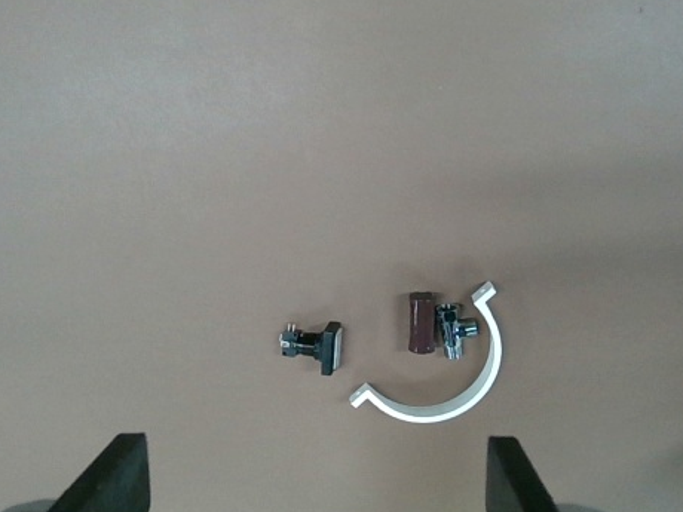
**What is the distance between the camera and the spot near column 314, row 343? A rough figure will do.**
about 24 inches

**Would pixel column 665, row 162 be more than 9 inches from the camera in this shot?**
yes

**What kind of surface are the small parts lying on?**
They are lying on a plain, smooth, brownish-grey surface.

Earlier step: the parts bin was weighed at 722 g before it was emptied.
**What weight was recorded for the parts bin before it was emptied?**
The parts bin weighed 722 g.

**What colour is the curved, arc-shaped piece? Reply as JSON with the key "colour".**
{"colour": "white"}

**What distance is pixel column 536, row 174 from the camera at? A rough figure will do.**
about 23 inches

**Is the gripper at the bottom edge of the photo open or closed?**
Open

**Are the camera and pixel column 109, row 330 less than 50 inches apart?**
yes

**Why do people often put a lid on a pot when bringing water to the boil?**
A lid keeps heat in, so the water boils sooner.

